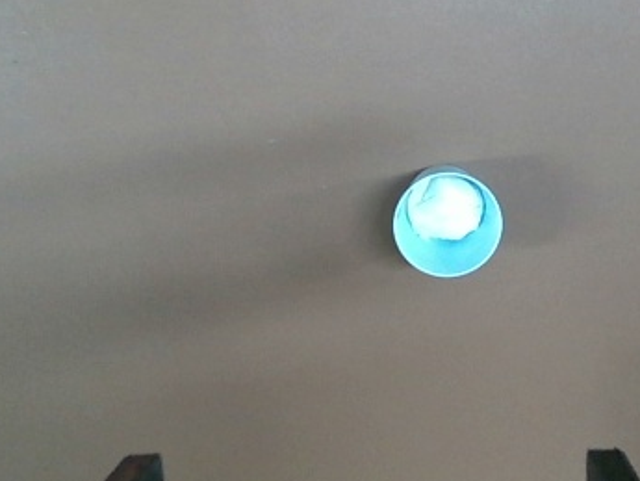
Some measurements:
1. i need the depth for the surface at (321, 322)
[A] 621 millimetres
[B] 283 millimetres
[A] 621 millimetres
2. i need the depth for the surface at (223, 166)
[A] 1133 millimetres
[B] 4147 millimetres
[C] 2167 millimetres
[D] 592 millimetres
[D] 592 millimetres
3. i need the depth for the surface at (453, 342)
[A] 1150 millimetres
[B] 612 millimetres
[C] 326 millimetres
[B] 612 millimetres
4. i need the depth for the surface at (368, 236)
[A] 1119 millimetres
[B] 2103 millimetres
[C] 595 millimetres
[C] 595 millimetres
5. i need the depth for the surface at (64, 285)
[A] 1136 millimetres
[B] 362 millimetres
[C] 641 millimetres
[C] 641 millimetres
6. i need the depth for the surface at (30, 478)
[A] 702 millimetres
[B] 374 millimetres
[A] 702 millimetres
